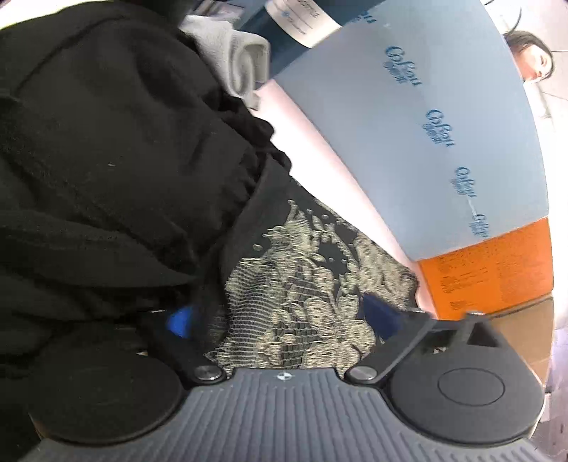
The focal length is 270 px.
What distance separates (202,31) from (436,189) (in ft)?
1.058

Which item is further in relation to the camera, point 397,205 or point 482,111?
point 397,205

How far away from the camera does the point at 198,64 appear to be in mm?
134

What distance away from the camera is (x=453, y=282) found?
1.399ft

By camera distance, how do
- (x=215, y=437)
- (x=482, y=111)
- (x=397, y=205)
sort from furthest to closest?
(x=397, y=205)
(x=482, y=111)
(x=215, y=437)

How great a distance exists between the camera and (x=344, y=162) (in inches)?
13.35

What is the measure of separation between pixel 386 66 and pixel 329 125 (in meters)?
0.108

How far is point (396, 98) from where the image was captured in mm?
262

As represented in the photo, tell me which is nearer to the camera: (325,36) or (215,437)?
(215,437)

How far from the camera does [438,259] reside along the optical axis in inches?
17.00

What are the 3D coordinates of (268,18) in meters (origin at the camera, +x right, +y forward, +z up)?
(-0.016, 0.172, 0.192)

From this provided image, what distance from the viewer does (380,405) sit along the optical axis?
49 mm

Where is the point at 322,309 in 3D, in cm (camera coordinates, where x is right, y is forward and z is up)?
(3.2, 22.5, -6.3)

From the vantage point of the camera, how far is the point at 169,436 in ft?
0.124

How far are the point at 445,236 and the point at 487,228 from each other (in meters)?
0.073

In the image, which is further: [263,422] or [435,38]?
[435,38]

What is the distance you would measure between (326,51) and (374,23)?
6.9cm

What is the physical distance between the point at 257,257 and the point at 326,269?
0.272 ft

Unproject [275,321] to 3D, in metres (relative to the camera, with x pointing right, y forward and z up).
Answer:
(-0.008, 0.183, -0.060)

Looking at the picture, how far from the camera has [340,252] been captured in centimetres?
27.0

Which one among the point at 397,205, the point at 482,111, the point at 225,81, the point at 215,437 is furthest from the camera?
the point at 397,205

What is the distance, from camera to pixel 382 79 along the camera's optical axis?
0.252 m

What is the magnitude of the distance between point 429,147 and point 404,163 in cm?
4.0
